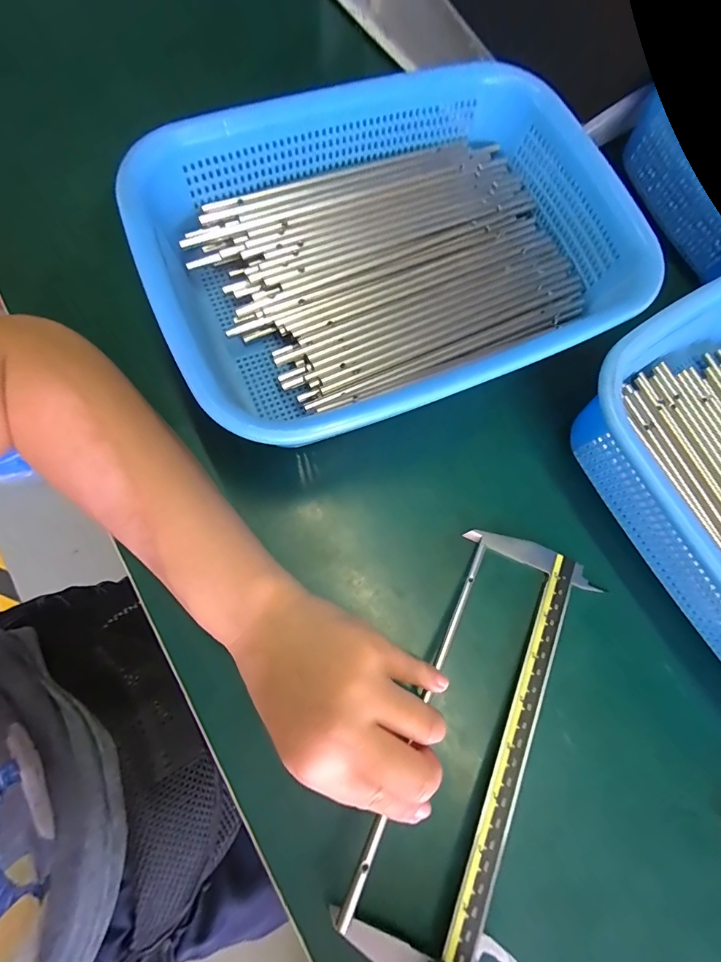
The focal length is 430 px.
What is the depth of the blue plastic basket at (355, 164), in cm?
28.0
